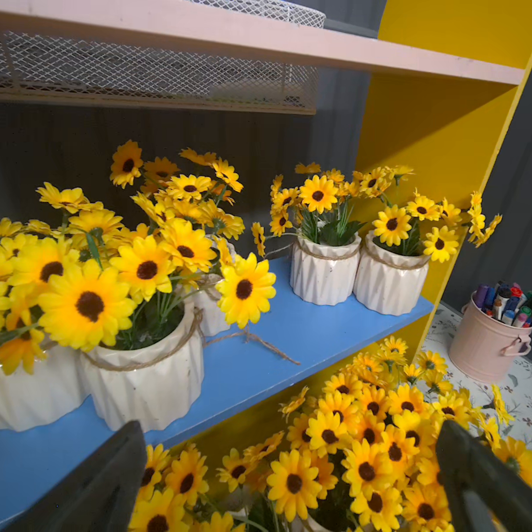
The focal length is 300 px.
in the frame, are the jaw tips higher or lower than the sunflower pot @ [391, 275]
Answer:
Lower
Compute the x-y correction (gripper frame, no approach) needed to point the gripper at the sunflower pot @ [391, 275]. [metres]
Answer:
0.126 to the right, then 0.089 down
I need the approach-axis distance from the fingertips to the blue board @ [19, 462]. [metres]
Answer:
0.070
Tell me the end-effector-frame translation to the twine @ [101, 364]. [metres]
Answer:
0.131 to the left, then 0.064 down, then 0.095 forward
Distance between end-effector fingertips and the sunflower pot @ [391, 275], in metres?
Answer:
0.302
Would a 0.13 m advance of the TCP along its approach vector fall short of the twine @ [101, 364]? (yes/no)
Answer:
No
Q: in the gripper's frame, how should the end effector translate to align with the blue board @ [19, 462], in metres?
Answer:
0.197 to the left, then 0.129 down
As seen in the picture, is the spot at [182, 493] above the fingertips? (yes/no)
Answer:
No
